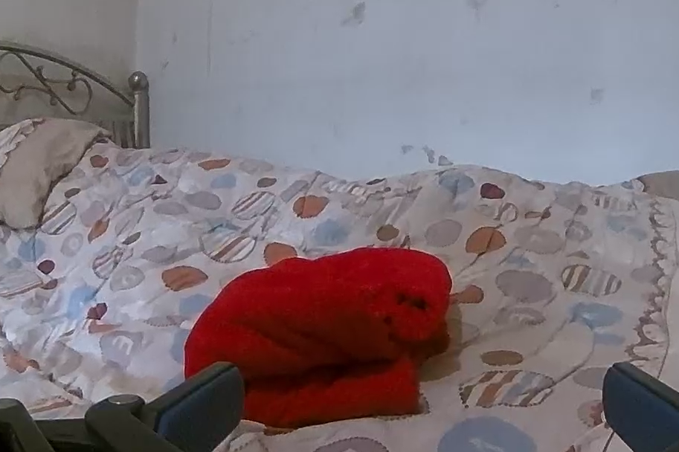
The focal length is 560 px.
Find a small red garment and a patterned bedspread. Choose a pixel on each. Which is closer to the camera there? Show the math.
Small red garment: at (327, 339), depth ~ 41.1 cm
Patterned bedspread: at (571, 279), depth ~ 70.0 cm
Compare the depths: 41.1 < 70.0
Answer: small red garment
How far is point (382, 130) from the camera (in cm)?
180.7
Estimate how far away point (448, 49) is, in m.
1.707
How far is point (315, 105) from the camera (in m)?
1.851
